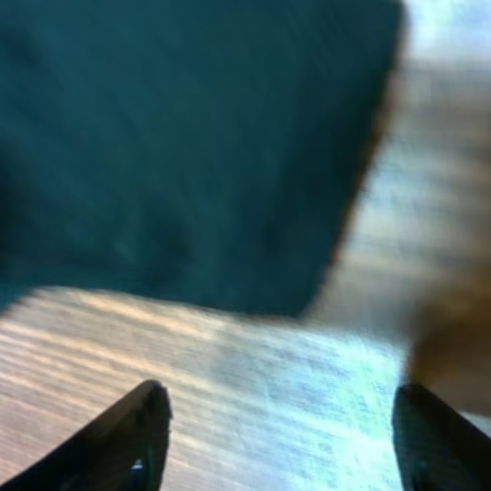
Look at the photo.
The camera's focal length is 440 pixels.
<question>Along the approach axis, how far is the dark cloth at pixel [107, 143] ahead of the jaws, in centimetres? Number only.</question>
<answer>4.2</answer>
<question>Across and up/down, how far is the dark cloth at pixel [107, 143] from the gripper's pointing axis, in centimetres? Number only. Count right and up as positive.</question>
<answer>[-4.5, 4.7]</answer>
